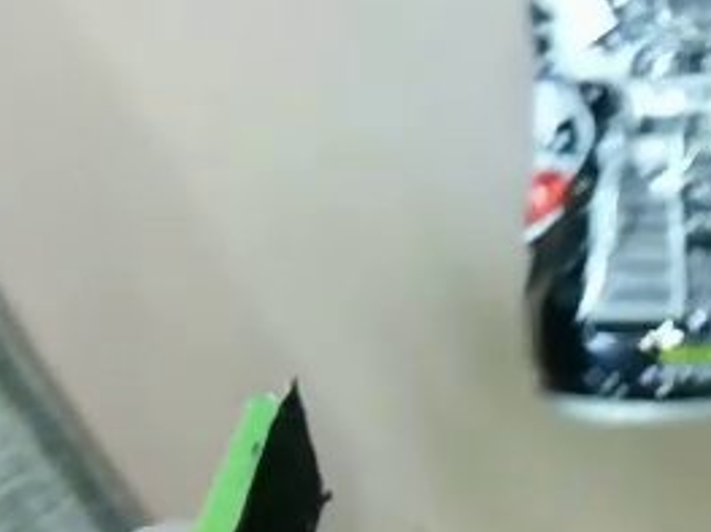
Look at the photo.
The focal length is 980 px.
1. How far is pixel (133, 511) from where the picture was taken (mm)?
Pixel (133, 511) is at a depth of 260 mm.
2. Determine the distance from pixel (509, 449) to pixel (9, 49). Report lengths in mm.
Pixel (9, 49) lies at a distance from pixel (509, 449) of about 159 mm.
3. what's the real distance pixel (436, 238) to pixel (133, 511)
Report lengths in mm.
distance from pixel (436, 238) to pixel (133, 511) is roughly 115 mm
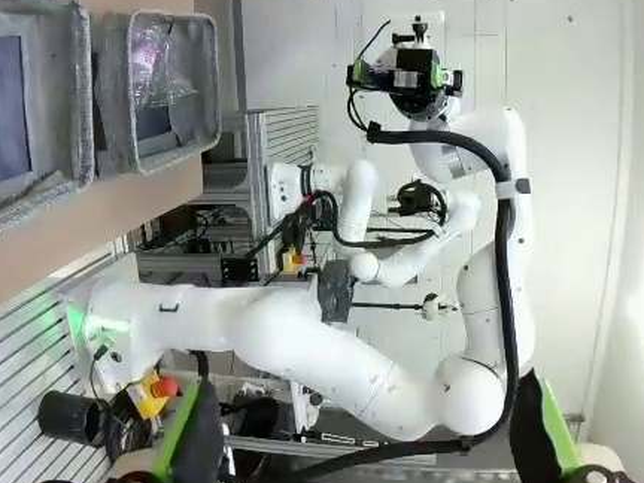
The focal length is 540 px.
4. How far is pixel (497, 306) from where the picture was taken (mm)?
Pixel (497, 306) is at a depth of 794 mm.
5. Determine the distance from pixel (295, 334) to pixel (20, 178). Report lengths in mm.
Pixel (20, 178) lies at a distance from pixel (295, 334) of about 456 mm.
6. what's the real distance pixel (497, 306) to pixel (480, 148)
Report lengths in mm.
distance from pixel (497, 306) to pixel (480, 148) is roughly 241 mm
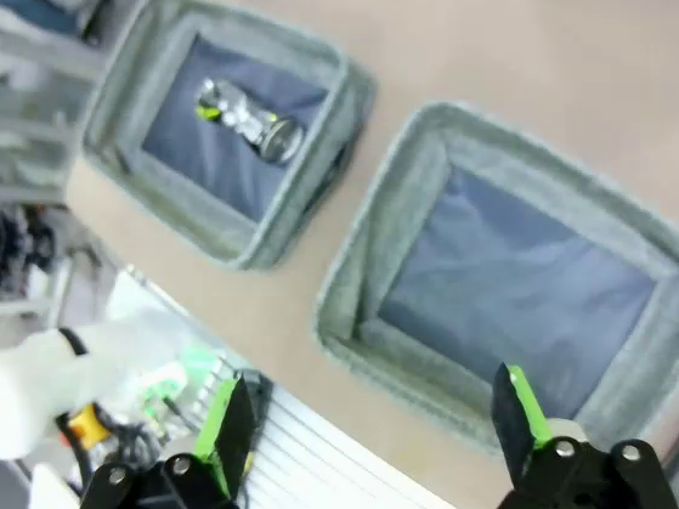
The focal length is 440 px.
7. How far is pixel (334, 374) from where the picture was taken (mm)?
Pixel (334, 374) is at a depth of 435 mm.
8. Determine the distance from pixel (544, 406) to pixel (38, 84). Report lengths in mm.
Pixel (38, 84) lies at a distance from pixel (544, 406) of about 2144 mm.
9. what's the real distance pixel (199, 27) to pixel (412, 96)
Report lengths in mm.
distance from pixel (199, 27) to pixel (412, 96) is roughly 278 mm
